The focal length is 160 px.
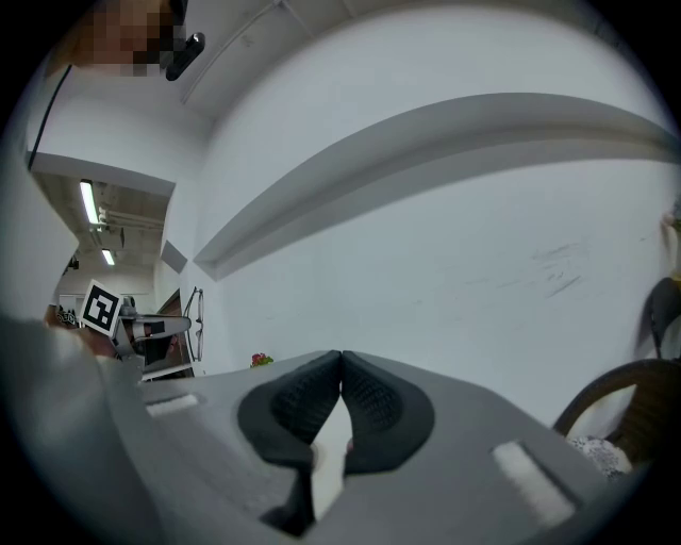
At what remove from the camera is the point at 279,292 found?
67.1 cm

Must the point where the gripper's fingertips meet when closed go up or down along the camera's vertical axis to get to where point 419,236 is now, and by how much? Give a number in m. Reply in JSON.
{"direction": "up", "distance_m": 0.151}

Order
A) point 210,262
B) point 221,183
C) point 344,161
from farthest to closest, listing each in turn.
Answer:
point 210,262, point 221,183, point 344,161

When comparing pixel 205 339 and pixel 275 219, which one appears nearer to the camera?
pixel 275 219

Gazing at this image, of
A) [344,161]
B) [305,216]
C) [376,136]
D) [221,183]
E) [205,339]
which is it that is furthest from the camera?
[205,339]

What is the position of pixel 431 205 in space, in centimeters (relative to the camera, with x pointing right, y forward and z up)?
(26.7, 41.8, 19.1)

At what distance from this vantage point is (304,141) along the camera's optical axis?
0.42 m

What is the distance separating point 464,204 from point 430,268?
0.703 feet

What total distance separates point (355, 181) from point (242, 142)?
2.327 ft

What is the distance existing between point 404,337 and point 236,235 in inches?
35.36

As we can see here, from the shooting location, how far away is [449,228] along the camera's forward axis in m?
0.40

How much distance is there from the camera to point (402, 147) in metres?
0.42

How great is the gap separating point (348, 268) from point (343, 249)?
6.9 centimetres

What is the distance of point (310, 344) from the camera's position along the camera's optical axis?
584mm

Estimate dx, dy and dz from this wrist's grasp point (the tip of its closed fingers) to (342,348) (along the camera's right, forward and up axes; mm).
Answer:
(11, 417, -217)

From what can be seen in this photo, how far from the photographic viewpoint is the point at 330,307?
1.811ft

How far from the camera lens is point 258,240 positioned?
0.76 meters

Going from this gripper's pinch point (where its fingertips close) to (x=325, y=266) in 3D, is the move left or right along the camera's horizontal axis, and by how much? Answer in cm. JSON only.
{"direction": "left", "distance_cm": 5.0}

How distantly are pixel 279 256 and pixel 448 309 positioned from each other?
661mm

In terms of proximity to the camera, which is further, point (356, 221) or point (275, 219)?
point (275, 219)

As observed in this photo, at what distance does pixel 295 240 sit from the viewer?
2.106 ft

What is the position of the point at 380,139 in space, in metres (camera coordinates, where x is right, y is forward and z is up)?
(0.114, 0.384, 0.380)

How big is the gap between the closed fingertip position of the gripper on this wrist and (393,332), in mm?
405

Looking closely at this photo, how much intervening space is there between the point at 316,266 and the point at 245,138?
80.5cm

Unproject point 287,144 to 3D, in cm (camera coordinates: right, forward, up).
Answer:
(-18.5, 46.0, 44.1)

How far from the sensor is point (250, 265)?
78.3 centimetres

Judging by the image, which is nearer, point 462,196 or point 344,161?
point 462,196
